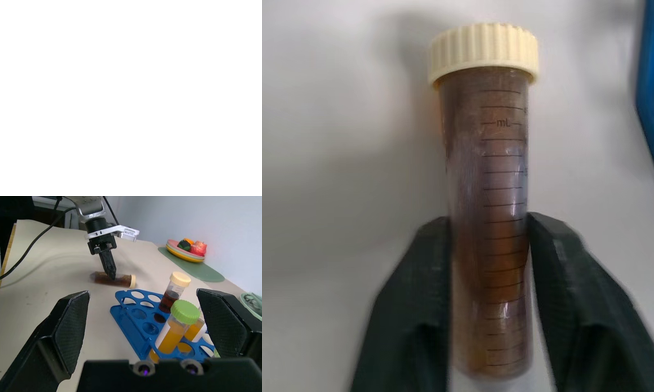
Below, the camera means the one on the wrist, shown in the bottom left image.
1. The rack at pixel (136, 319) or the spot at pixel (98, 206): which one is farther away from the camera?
the spot at pixel (98, 206)
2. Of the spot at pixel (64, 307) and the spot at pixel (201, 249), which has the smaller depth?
the spot at pixel (64, 307)
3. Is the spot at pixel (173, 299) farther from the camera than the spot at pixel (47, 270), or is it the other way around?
the spot at pixel (47, 270)
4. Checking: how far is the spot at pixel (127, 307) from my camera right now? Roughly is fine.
29 centimeters
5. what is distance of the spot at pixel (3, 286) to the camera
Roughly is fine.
31 centimeters
